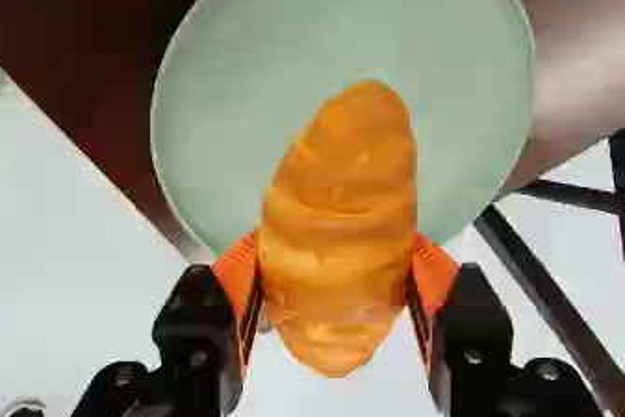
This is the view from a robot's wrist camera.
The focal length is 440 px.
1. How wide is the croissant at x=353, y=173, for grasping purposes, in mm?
57 mm
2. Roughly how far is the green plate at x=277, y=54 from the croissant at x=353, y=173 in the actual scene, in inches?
5.3 in
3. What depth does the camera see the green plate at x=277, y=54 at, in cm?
26.1 cm
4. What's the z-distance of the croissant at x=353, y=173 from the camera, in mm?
149 mm
